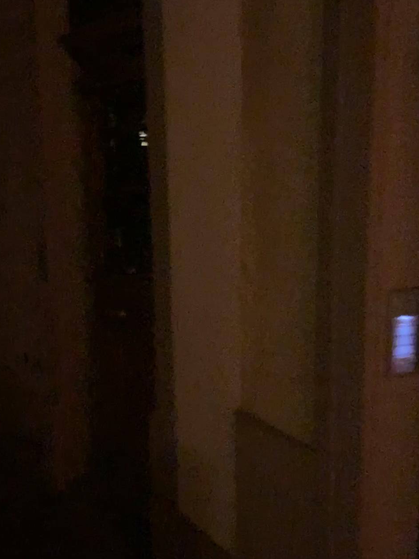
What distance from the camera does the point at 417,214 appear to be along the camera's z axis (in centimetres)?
158

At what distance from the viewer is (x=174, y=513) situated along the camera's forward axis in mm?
2435

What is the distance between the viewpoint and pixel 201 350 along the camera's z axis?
7.13ft

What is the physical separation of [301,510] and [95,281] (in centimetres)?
172

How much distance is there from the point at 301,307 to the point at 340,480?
42cm

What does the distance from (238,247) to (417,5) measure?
0.78 m

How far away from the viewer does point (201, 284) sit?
6.98 ft

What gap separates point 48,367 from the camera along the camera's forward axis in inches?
135

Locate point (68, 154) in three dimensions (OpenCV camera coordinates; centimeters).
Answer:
(-62, -55, 315)

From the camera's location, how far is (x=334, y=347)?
1654 mm

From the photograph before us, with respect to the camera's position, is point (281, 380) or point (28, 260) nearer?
point (281, 380)

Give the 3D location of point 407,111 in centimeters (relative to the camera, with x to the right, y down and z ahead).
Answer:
(43, -36, 150)

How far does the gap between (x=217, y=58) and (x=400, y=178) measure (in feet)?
2.23

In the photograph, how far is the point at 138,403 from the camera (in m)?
3.06

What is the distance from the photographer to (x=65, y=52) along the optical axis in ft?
10.0

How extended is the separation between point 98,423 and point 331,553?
1.85m

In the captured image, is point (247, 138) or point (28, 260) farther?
point (28, 260)

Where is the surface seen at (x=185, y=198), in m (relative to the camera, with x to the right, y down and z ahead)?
(-0.07, -0.25, 2.15)

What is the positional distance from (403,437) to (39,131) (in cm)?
221

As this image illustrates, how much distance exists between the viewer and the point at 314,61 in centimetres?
162
